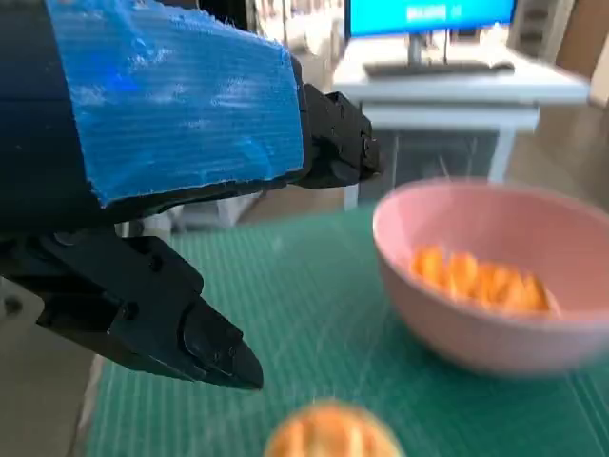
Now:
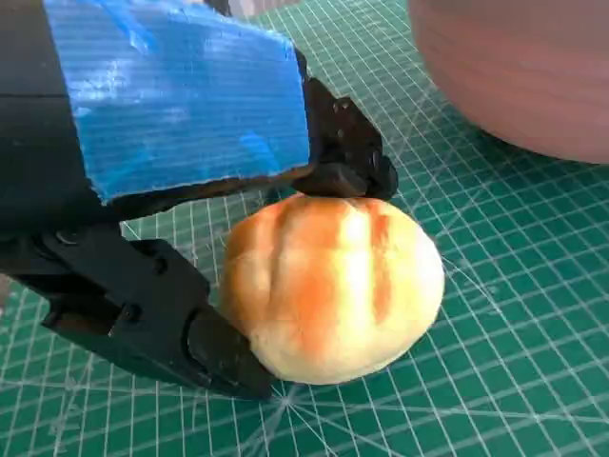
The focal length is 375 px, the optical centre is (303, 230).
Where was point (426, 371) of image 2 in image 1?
out of view
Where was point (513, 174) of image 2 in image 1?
[439, 377]
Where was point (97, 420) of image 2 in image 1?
out of view
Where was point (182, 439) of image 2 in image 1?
out of view
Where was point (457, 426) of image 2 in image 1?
out of view
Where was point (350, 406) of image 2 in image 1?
out of view
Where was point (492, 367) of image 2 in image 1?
out of view
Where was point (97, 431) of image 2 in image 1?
out of view
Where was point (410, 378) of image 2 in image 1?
out of view
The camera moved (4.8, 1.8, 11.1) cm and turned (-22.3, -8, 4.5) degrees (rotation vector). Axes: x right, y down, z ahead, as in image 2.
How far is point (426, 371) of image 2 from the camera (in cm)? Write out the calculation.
Same point in image 1: out of view, so can't triangulate
Depth by eye ≈ 12.8 cm
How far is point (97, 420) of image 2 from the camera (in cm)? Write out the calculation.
Same point in image 1: out of view, so can't triangulate
Depth by eye ≈ 13.7 cm
